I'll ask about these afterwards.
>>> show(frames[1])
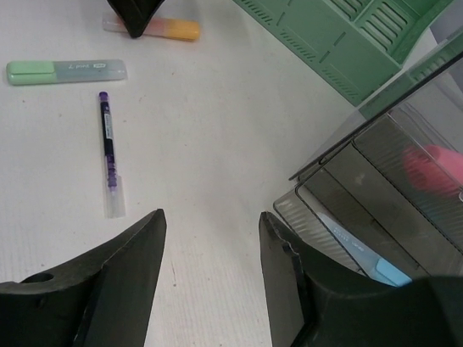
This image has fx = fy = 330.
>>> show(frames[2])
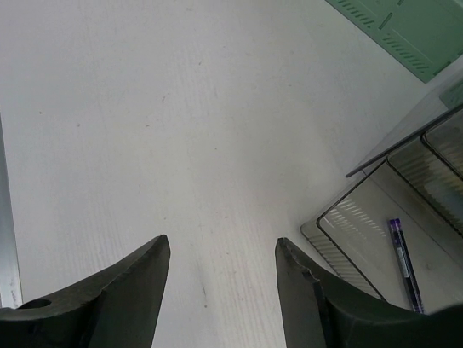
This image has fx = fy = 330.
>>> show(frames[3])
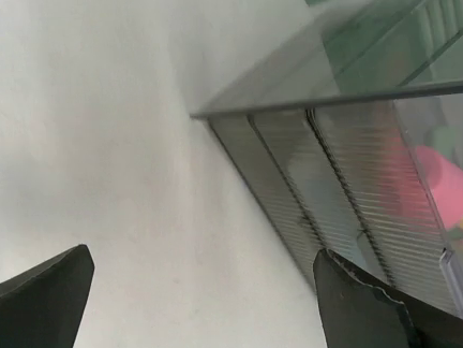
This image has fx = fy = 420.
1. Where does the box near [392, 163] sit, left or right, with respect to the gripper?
Right
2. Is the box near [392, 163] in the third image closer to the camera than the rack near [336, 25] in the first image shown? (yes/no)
Yes
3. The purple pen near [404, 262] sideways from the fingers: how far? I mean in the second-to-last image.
17.4 cm to the right
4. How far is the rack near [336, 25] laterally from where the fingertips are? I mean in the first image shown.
14.2 cm to the right
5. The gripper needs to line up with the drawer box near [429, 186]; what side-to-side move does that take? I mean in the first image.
18.1 cm to the right
